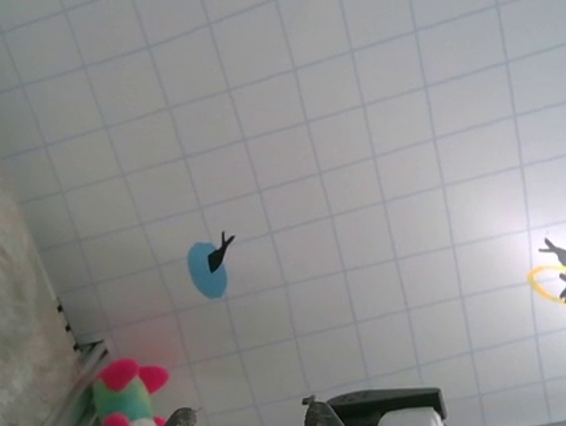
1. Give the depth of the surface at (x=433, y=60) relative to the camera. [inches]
26.2
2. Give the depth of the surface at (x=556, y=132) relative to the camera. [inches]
27.1
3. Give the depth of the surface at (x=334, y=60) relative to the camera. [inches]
26.1
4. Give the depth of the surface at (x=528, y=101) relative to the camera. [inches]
26.7
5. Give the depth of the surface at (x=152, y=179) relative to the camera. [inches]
27.2
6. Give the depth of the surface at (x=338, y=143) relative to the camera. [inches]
27.0
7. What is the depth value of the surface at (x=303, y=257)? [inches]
28.3
